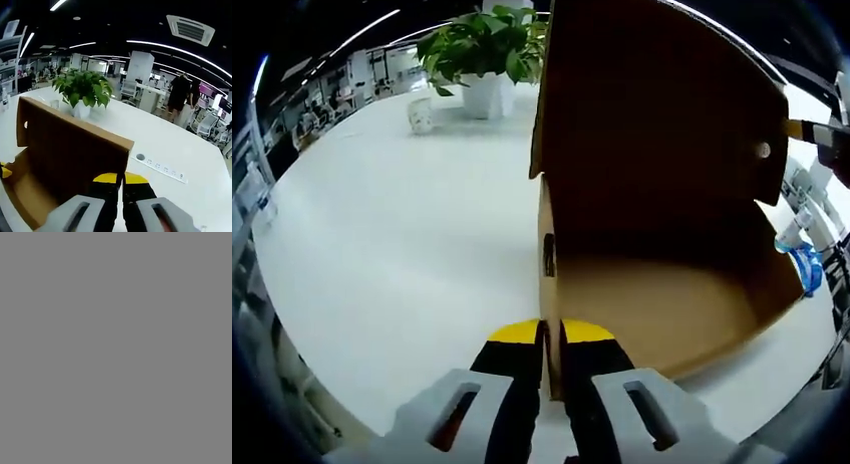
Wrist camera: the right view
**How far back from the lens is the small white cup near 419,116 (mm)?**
around 389 mm

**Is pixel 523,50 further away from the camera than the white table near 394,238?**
yes

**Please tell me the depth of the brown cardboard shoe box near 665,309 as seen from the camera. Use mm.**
around 162 mm

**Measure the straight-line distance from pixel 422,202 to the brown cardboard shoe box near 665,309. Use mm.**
around 321 mm

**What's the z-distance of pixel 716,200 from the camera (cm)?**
around 17.9 cm

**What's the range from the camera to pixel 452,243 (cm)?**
around 22.3 cm

